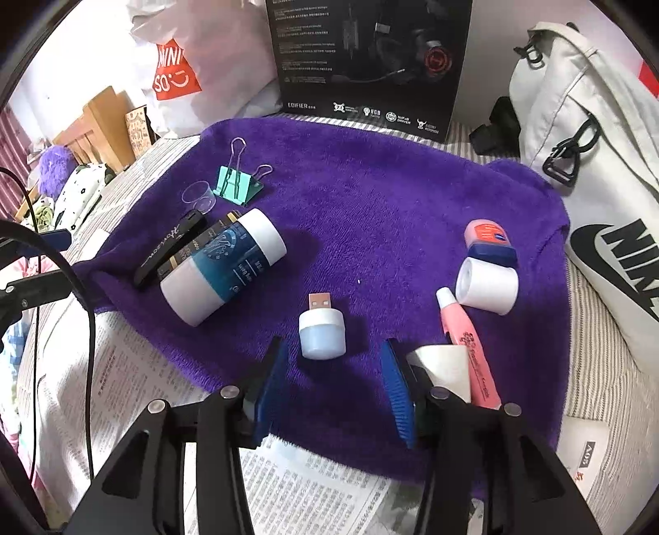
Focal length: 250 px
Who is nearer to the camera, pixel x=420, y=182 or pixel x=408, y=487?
Pixel x=408, y=487.
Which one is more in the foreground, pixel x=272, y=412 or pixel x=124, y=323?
Pixel x=272, y=412.
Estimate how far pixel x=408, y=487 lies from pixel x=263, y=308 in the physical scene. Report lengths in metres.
0.134 metres.
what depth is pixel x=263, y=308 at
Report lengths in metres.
0.146 metres.
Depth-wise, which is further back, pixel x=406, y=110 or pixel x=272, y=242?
Pixel x=406, y=110.
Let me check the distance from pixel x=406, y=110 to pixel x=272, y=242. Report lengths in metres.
0.210 metres.
